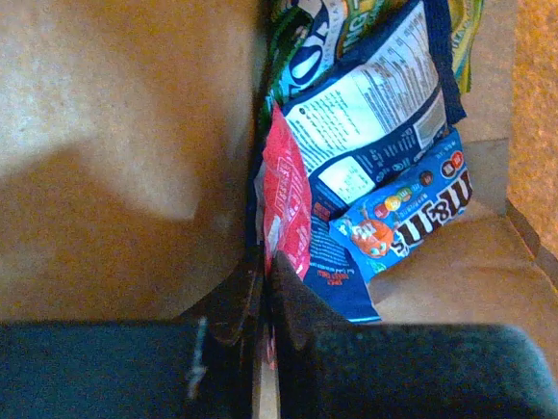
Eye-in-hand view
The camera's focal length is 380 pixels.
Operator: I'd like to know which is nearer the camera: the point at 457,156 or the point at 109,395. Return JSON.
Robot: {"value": "point at 109,395"}
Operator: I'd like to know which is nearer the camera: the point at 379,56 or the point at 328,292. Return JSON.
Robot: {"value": "point at 379,56"}
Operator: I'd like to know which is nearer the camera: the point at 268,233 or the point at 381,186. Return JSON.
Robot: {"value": "point at 268,233"}
